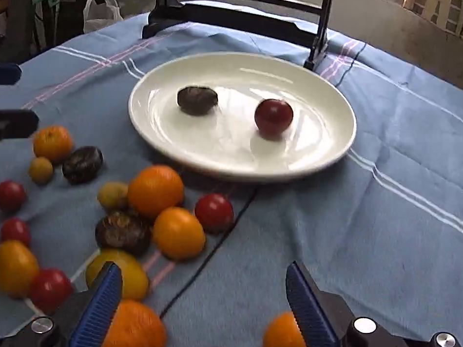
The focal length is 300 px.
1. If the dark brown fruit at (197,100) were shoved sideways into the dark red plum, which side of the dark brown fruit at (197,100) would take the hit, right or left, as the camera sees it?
right
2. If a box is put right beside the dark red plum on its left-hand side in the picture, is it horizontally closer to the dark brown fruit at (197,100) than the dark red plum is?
yes
